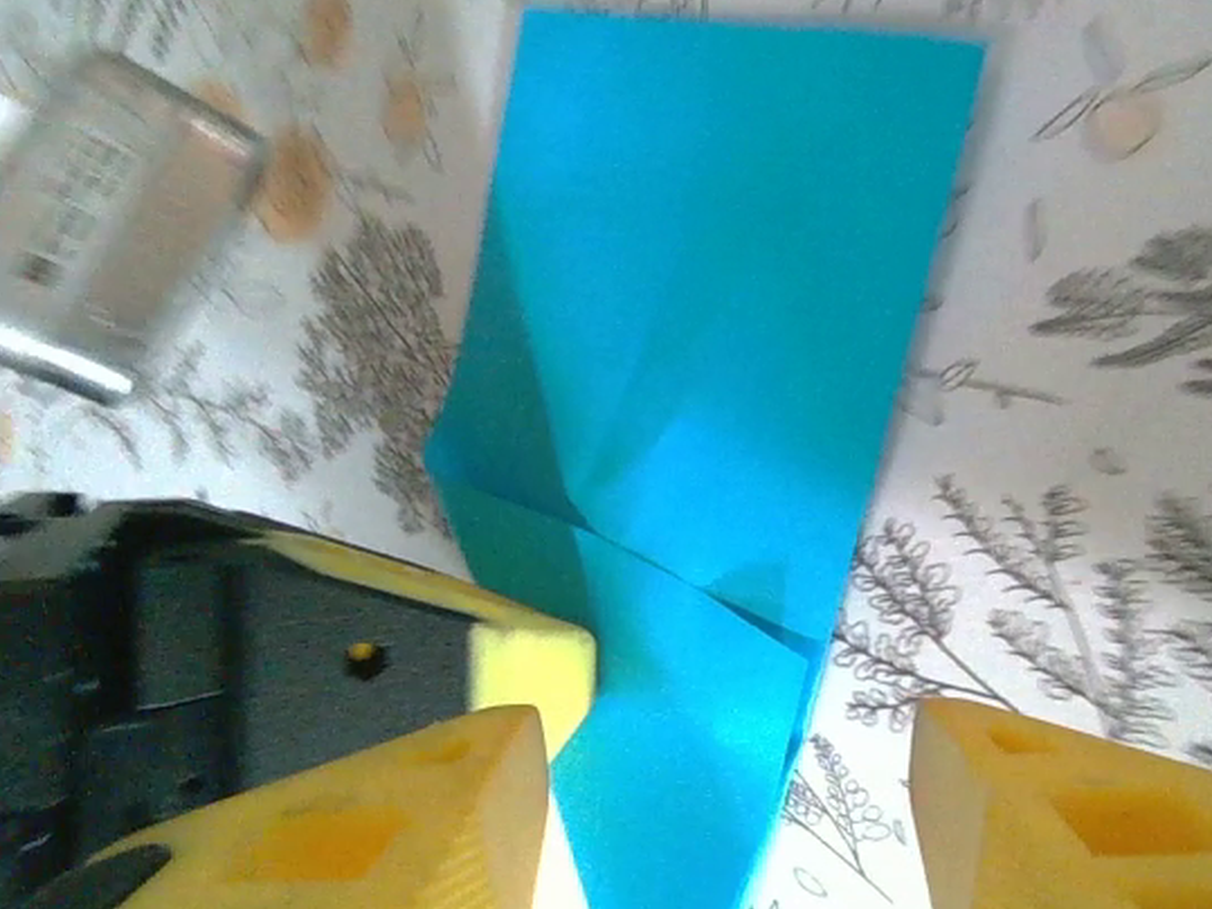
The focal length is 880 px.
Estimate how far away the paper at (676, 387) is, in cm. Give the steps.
True size ~ 16.2 cm
Opposite edges: (574, 854), (756, 25)
Apparent size = sqrt((756 - 574)**2 + (854 - 25)**2) = 849 px
Distance = focal length * true size / apparent size = 880 * 16.2 / 849 = 16.8 cm
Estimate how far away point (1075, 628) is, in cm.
13.0
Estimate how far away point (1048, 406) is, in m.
0.132
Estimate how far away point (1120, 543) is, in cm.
12.7
